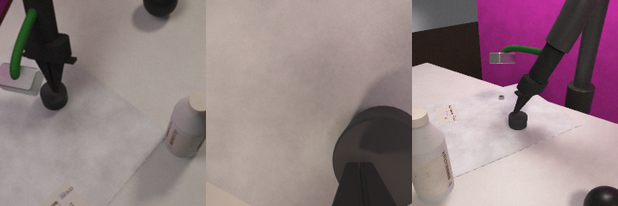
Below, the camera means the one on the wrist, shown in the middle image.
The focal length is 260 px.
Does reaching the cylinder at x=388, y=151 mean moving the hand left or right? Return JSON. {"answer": "right"}
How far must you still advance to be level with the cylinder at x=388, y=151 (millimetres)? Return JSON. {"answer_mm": 8}
